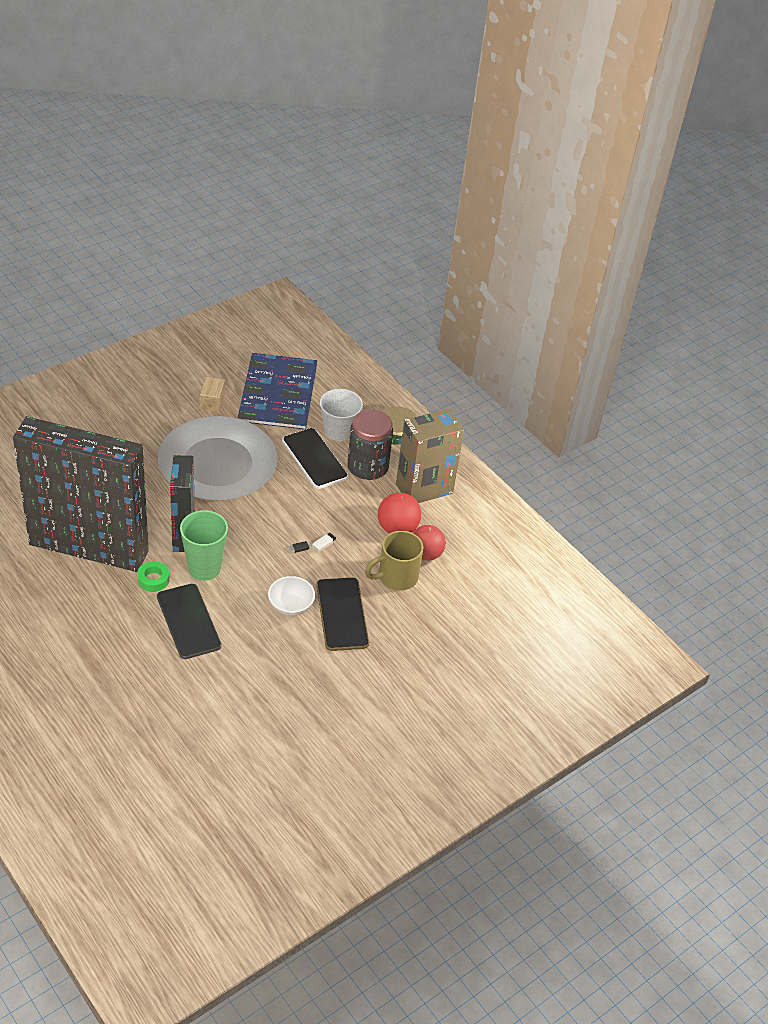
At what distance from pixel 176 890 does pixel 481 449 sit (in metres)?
1.960

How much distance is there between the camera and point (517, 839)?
9.927 feet

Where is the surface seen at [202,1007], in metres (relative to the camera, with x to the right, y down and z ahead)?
(-0.261, 0.712, 2.010)

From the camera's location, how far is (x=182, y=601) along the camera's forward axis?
98.34 inches

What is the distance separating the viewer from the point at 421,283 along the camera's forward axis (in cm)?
432.4

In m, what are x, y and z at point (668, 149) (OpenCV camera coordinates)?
(0.653, -0.832, 3.214)

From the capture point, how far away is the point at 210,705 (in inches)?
92.97

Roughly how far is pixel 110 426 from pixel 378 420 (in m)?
0.545

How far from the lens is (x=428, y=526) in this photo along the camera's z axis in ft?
8.536

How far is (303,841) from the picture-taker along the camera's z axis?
2.202m

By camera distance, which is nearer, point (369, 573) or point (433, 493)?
point (369, 573)

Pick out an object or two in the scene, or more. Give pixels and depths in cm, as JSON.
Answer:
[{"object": "cup", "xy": [339, 412], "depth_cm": 284.7}, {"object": "plug", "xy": [323, 542], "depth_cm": 261.7}]

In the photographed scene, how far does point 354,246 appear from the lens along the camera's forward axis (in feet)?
14.514

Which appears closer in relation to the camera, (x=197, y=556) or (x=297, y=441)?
(x=197, y=556)

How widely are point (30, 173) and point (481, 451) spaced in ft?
6.024

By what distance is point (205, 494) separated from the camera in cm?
267.2

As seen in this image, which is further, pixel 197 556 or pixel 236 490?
pixel 236 490

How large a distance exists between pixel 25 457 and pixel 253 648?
20.14 inches
